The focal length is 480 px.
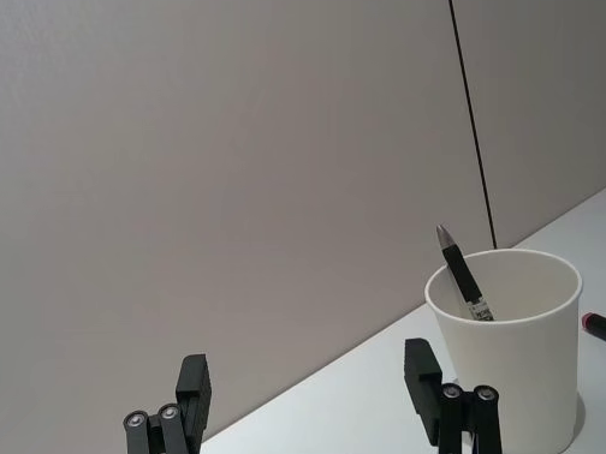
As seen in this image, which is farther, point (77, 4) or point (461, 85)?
point (461, 85)

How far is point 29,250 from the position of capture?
315 millimetres

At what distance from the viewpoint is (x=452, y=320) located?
0.918 ft

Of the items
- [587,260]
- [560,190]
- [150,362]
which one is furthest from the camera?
[560,190]

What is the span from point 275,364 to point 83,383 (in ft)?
0.53

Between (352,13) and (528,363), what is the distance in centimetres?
31.0

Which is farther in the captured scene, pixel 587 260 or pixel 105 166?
pixel 587 260

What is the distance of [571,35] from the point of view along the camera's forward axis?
55.7 cm

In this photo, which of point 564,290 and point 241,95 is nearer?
point 564,290

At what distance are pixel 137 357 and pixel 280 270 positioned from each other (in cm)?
13.5

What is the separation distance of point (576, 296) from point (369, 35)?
0.28 m

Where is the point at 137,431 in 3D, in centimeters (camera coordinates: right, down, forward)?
(-5.5, 6.8, 15.8)

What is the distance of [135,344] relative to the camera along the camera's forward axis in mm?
362

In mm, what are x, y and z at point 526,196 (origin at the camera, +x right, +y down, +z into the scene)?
(264, -37, 567)

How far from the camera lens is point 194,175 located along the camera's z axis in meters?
0.36

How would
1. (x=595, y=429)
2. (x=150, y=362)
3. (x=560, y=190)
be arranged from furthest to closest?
(x=560, y=190) > (x=150, y=362) > (x=595, y=429)

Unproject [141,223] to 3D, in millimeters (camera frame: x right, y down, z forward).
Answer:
(-121, -2, 350)

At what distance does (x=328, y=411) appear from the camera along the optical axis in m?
0.40

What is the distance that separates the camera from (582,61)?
57.5cm

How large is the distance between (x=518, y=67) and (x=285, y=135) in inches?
11.87

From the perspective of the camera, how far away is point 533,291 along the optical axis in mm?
325

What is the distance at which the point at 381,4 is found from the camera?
42.4 centimetres

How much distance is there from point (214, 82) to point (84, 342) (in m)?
0.22
